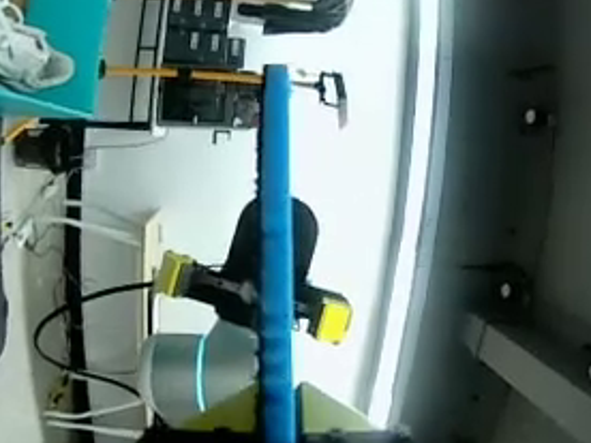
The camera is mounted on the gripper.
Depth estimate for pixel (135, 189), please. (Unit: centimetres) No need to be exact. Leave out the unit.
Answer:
305
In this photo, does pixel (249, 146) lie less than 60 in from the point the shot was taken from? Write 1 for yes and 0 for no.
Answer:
0
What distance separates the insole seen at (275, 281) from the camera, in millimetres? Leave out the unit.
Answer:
89
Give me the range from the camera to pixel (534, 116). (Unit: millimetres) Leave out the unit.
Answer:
2951
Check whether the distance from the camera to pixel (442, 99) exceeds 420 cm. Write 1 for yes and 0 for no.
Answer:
0
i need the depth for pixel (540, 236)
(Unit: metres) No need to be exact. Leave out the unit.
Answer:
3.02
